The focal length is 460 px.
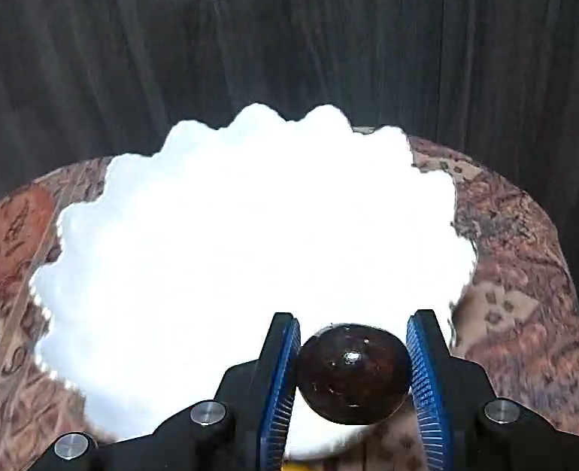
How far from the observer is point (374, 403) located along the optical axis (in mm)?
106

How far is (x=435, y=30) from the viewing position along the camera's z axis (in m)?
0.54

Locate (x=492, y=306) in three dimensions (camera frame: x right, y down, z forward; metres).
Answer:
(0.137, 0.050, 0.292)

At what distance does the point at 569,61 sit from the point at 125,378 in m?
0.46

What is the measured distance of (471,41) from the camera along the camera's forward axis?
0.55 metres

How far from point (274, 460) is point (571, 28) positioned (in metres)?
0.44

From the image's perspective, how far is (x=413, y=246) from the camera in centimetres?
29.4

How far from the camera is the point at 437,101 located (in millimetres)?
622

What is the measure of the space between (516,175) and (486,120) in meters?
0.10

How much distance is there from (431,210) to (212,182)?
184 mm

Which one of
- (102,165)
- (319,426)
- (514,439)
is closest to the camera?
(514,439)

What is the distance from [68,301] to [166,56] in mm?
344

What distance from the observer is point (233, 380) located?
0.10 m

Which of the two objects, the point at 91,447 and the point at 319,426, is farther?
the point at 319,426

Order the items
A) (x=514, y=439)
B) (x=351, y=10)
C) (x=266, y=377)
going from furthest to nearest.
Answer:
(x=351, y=10), (x=266, y=377), (x=514, y=439)

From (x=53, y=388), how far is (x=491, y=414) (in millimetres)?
316

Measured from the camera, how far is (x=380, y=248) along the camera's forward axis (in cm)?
31.9

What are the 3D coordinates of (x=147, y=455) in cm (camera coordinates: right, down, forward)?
(-2.4, 3.6, 6.8)

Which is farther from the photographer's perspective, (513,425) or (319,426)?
(319,426)

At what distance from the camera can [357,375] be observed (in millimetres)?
104

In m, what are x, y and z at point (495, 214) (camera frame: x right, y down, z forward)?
(0.166, -0.015, 0.349)

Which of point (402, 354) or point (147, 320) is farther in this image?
point (147, 320)

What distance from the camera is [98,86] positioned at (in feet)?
1.74
